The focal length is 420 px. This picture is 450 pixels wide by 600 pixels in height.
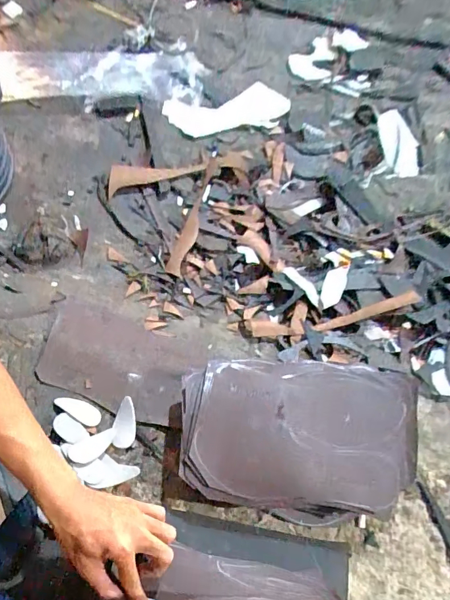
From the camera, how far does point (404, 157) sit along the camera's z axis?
3.049 ft

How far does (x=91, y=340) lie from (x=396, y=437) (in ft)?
1.405

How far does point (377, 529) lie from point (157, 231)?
59.8cm

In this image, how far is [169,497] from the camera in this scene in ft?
1.650

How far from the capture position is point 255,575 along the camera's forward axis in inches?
16.33

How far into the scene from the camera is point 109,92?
37.45 inches

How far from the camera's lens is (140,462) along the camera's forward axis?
51.5 centimetres

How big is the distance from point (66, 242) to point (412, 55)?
2.680ft

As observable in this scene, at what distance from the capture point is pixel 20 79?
951mm

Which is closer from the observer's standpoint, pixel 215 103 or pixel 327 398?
pixel 327 398

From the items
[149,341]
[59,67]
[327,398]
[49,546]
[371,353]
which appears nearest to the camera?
[49,546]

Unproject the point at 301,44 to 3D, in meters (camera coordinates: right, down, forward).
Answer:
(0.127, -0.485, 1.125)

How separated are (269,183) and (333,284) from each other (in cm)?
23.9

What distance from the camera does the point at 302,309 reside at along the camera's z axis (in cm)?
74.2

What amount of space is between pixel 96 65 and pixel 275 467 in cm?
92.0

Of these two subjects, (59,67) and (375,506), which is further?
(59,67)

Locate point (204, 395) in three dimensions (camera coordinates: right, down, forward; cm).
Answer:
(-2.7, 12.7, 53.3)

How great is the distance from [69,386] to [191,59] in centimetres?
78.8

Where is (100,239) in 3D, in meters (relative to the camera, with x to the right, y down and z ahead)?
(-0.232, -0.097, 0.794)

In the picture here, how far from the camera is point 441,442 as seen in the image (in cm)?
62.2

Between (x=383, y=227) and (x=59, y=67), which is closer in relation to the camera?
(x=383, y=227)

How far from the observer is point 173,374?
0.604 m

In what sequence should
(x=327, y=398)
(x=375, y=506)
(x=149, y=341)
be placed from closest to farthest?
(x=375, y=506) < (x=327, y=398) < (x=149, y=341)
